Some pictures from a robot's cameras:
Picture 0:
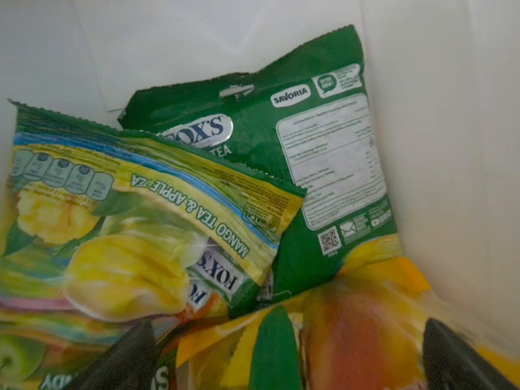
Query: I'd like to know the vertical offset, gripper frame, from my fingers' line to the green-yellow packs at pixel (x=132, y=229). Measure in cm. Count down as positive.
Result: -0.8
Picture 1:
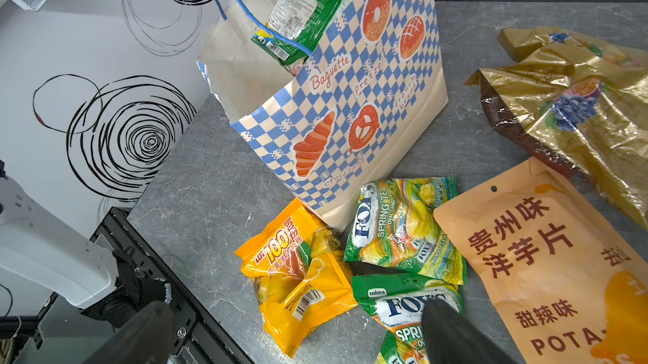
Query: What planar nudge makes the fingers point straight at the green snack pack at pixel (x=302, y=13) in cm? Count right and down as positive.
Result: 1.3, -9.0
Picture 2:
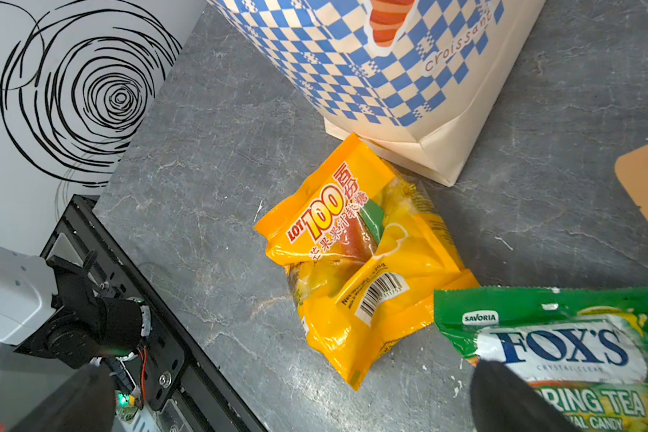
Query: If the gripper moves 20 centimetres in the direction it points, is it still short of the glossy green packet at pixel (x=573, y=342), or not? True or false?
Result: False
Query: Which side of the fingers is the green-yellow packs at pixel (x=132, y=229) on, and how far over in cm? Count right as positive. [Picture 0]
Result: -7.0
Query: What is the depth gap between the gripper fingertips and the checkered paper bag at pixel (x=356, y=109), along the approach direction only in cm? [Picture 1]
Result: 22.0
